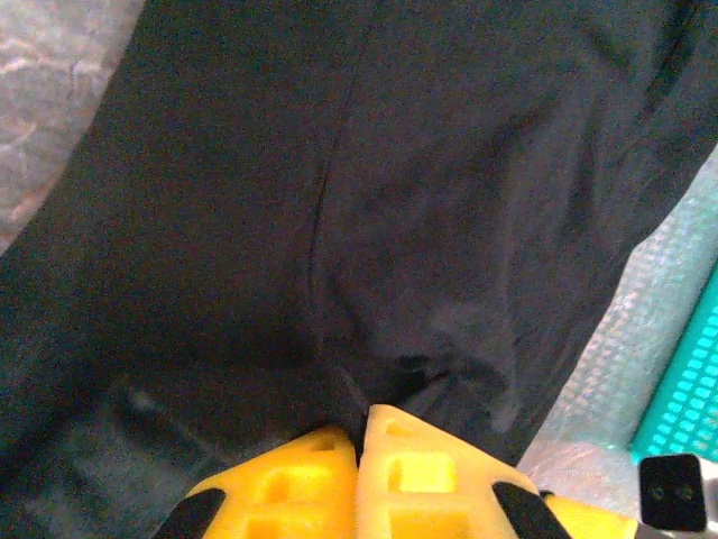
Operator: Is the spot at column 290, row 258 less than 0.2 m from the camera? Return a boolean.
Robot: true
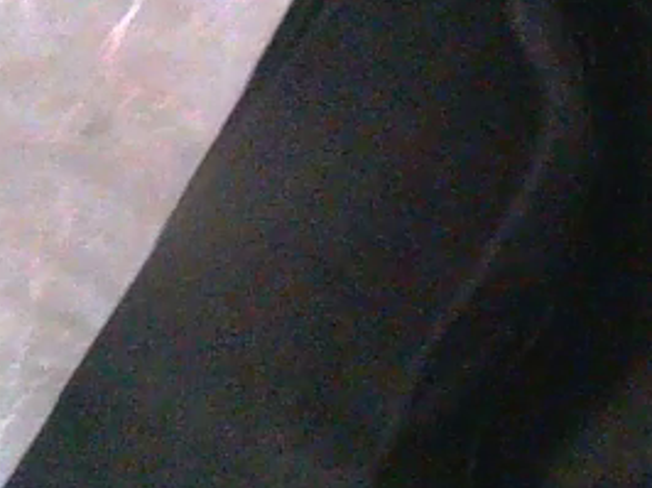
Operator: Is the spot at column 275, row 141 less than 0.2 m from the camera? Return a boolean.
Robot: true
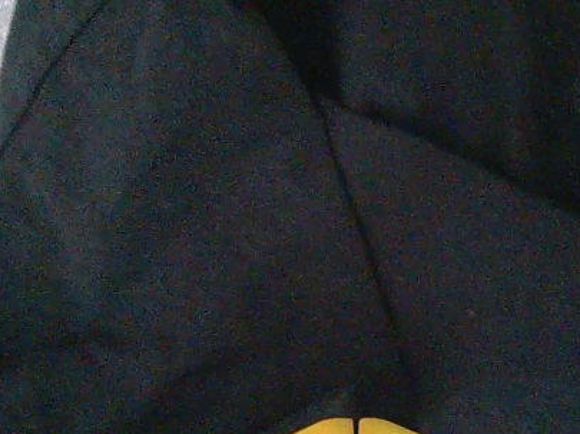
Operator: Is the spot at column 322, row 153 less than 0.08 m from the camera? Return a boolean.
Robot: false
